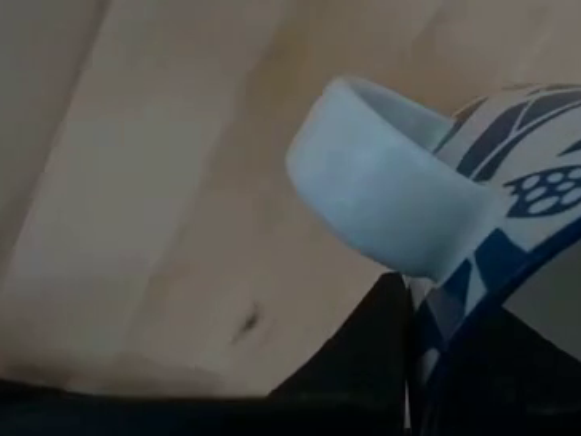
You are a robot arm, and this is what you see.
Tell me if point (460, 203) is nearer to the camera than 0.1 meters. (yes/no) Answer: yes
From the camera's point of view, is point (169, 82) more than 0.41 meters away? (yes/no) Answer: no
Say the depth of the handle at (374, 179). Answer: 0.072 meters
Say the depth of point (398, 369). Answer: 0.065 meters
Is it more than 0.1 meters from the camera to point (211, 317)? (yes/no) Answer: yes
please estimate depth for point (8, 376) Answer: 0.231 meters
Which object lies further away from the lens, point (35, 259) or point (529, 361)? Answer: point (35, 259)
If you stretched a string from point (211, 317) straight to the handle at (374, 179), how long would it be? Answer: 0.173 meters
